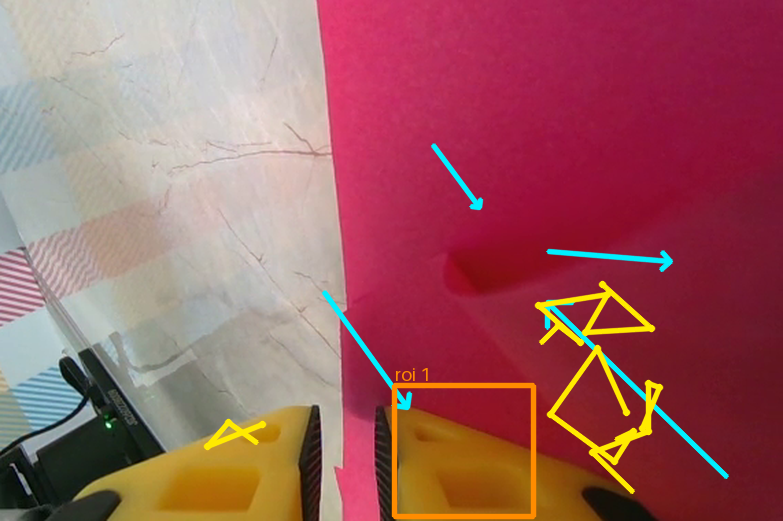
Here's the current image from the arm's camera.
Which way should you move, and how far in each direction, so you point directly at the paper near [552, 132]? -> Right by 0.019 meters, up by 0.058 meters.
